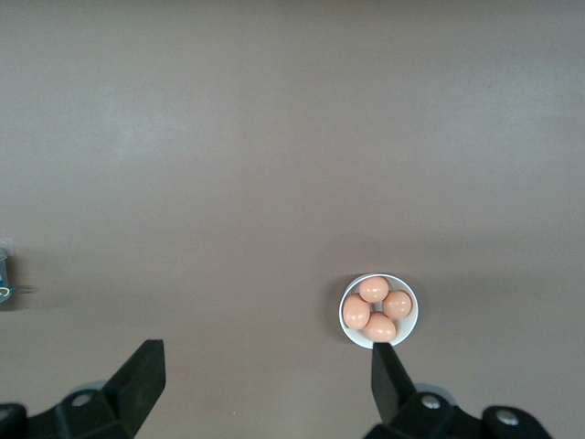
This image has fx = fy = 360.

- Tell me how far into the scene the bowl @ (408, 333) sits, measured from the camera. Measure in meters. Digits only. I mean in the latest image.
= 0.530
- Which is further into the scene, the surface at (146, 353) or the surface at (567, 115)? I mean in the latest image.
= surface at (567, 115)
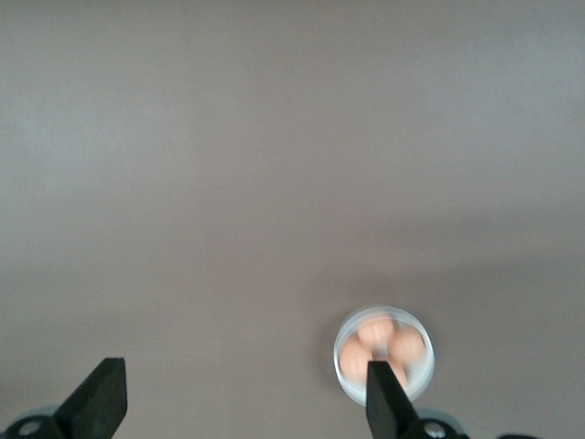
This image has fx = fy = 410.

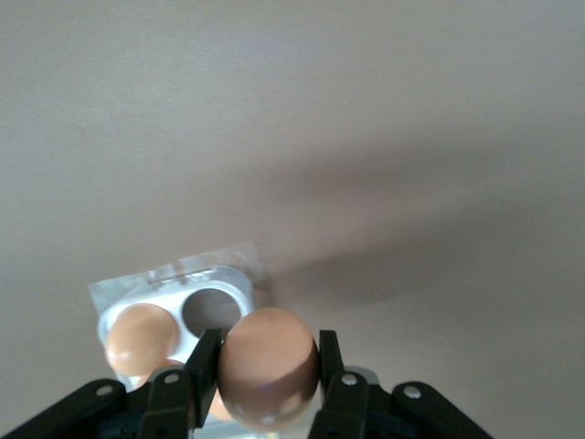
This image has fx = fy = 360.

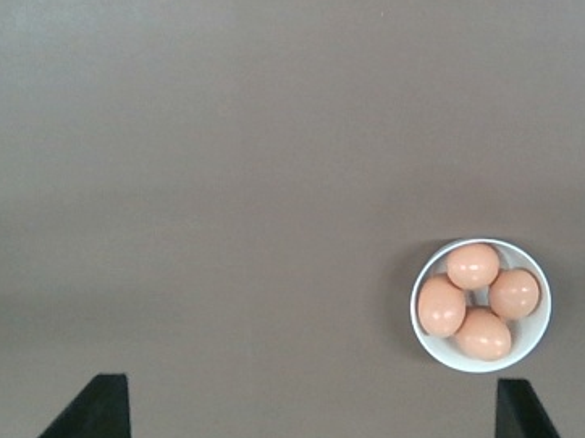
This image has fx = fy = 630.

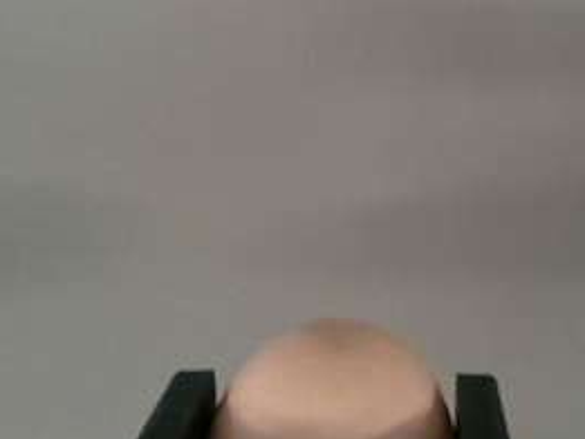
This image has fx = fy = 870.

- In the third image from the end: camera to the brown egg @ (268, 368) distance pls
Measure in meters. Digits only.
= 0.129
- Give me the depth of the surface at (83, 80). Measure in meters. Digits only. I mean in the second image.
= 0.480
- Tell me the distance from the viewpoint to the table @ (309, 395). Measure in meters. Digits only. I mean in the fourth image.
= 0.605
